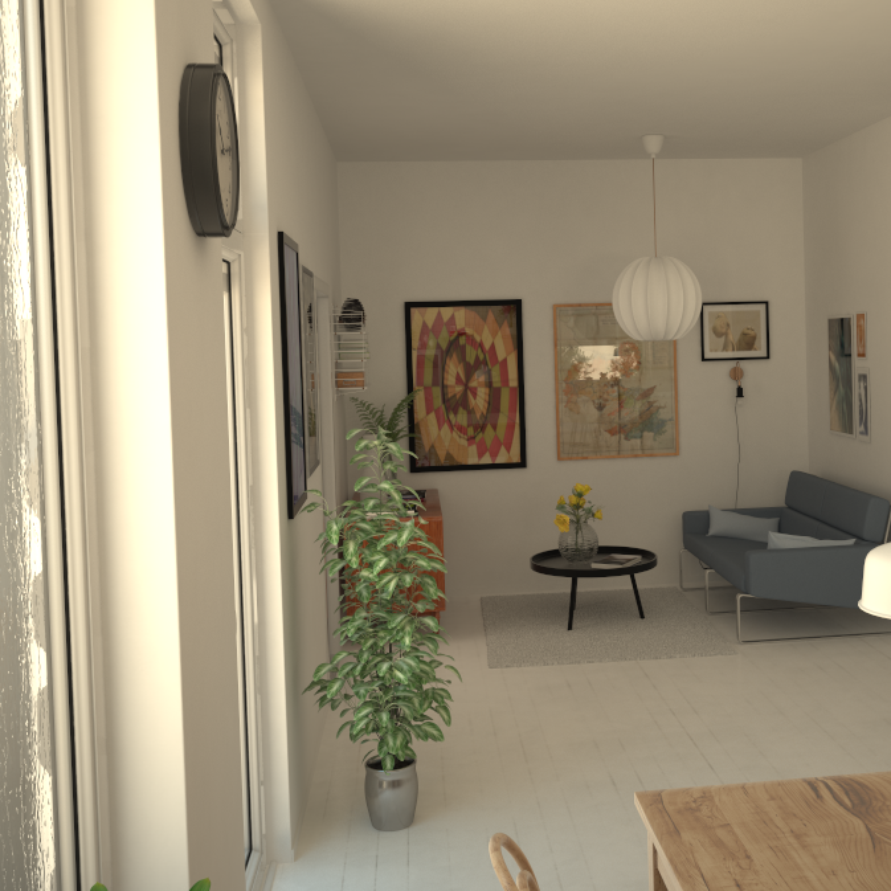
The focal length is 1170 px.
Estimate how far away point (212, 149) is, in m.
2.500
